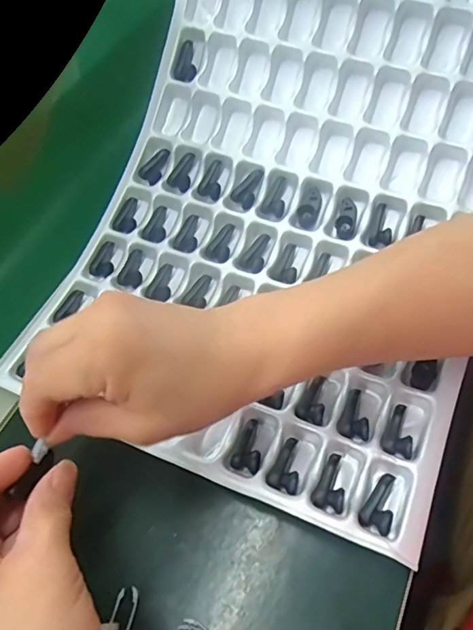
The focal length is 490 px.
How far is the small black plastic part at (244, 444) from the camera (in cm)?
33.3
